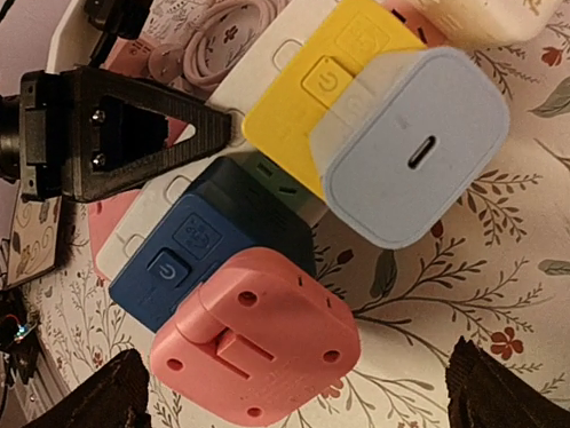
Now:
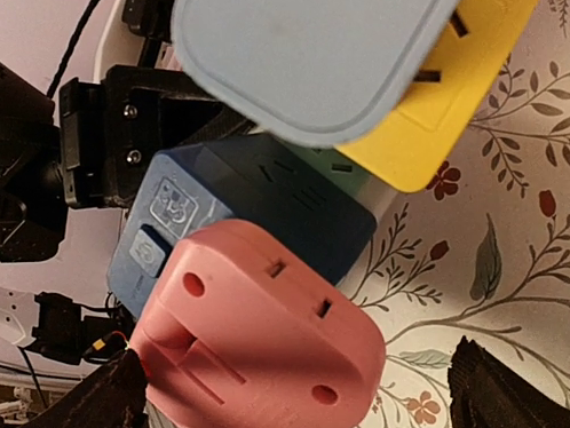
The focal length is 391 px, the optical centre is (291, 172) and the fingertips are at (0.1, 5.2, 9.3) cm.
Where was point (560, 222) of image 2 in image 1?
[445, 242]
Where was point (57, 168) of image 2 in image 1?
out of view
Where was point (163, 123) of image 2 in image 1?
[122, 127]
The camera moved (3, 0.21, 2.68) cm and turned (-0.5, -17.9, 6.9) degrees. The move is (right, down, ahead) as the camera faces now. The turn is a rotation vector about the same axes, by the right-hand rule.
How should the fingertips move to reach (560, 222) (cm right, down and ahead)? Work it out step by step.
Same point in image 1: (445, 242)
Lens distortion: too large to triangulate
Depth: about 11.0 cm
Right of the camera: about 9.1 cm
Down from the camera: about 1.7 cm
Offset = (right, down, depth) - fingertips = (9.1, 1.7, 11.0) - (0.1, 5.2, 9.3) = (9.0, -3.5, 1.7) cm
Would closing now pinch that exact spot? no
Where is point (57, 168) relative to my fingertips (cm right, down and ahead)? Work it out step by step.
Same point in image 1: out of view, so can't triangulate
Depth: about 23.2 cm
Right of the camera: about -15.8 cm
Down from the camera: about -0.3 cm
Offset = (right, down, depth) - fingertips = (-15.8, -0.3, 23.2) - (0.1, 5.2, 9.3) = (-15.9, -5.5, 13.9) cm
Would closing now pinch that exact spot? no
